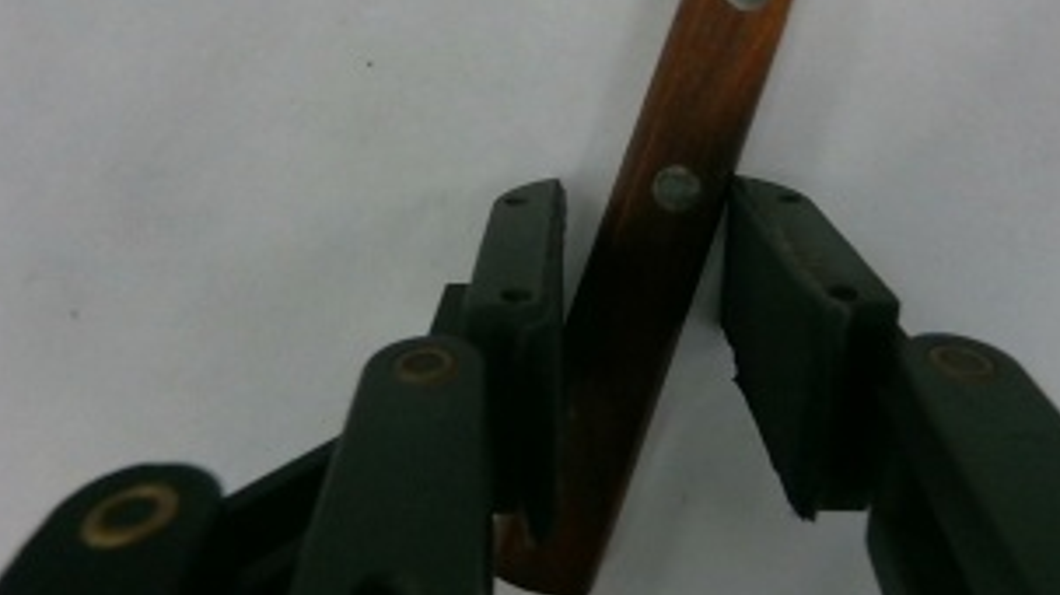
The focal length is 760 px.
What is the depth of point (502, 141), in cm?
10.7
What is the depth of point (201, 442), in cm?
11.3
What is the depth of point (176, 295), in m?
0.110
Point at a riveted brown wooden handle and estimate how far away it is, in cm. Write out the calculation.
Pixel: (659, 225)
Edges: (598, 231), (700, 266)
Size in the image = √((700 - 598)² + (266 - 231)²) = 108 px
True size ≈ 1.3 cm
Distance = focal length · true size / size in the image = 760 · 1.3 / 108 = 9.1 cm
